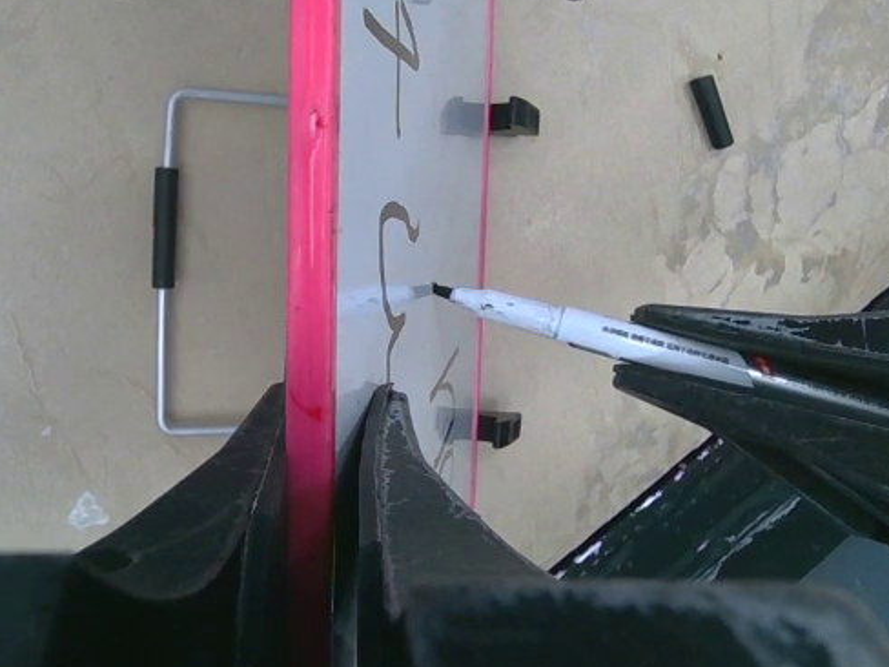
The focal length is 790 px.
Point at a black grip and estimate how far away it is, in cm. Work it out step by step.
Pixel: (166, 175)
Opposite edges: (163, 289), (166, 168)
Apparent size = √((166 - 163)² + (289 - 168)²) = 121 px
Actual size ≈ 5.2 cm
Depth = focal length × actual size / apparent size = 790 × 5.2 / 121 = 34.0 cm
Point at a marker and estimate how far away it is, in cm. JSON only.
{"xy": [616, 339], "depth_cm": 19.2}
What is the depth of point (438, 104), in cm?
21.1
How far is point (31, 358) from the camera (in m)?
0.334
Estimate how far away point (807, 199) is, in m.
0.457
